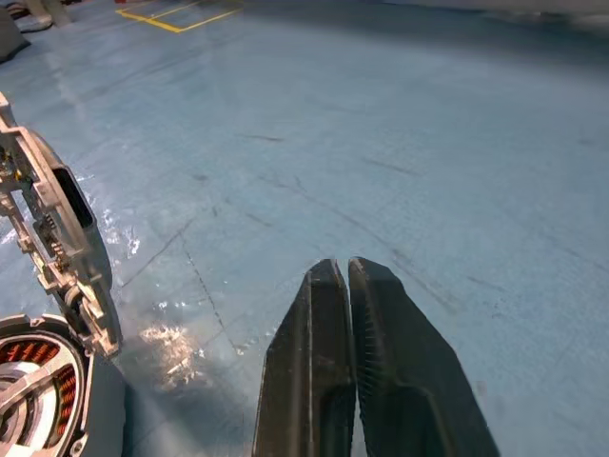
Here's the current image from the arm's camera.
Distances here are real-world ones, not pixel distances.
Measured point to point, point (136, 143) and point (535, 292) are 0.315 m apart.
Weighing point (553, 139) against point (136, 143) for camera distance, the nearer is point (553, 139).
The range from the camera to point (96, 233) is 0.112 m.
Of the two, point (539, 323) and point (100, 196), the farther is point (100, 196).
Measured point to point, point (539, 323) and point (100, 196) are 0.279 m apart.
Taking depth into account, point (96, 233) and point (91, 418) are 0.062 m apart.
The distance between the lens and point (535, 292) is 0.163 m.
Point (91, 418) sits 0.122 m from the camera.
